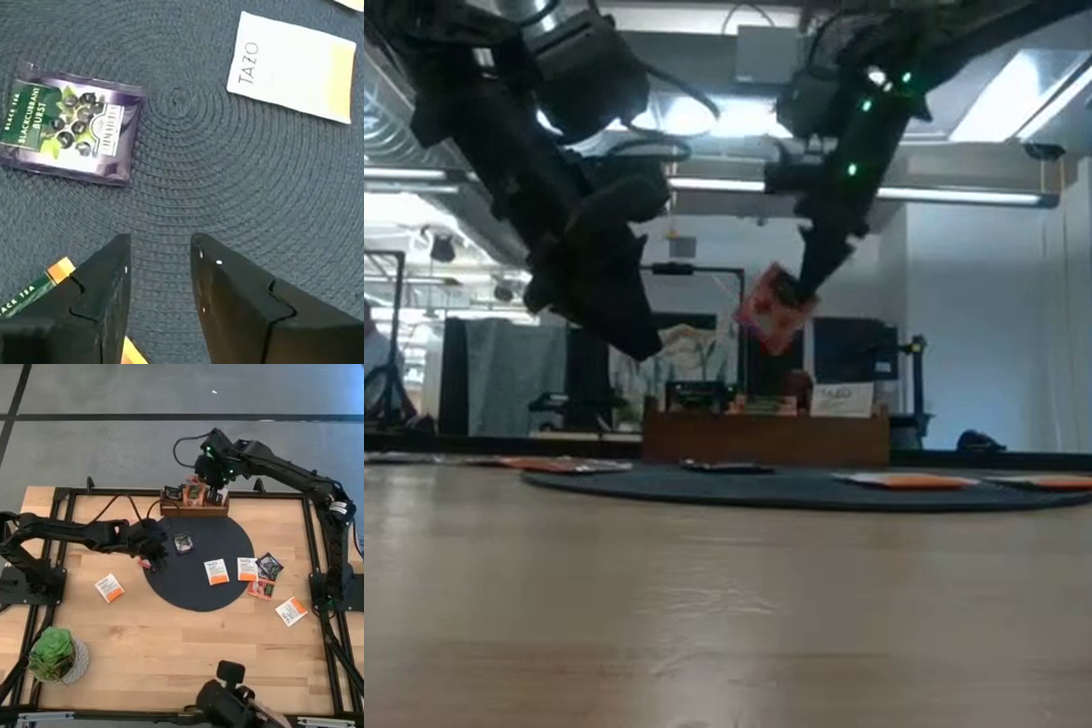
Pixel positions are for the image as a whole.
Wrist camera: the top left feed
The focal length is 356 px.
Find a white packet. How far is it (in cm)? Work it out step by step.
Position in the image: (292, 68)
Edges: (235, 52), (351, 82)
Span in the image = √((351 - 235)² + (82 - 52)²) = 120 px
Physical span ≈ 8.1 cm
Depth = focal length · physical span / span in the image = 356 · 8.1 / 120 = 24.0 cm
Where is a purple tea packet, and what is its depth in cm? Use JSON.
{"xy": [68, 126], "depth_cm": 20.9}
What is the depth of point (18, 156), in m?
0.200
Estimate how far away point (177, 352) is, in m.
0.177
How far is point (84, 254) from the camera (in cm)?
18.9
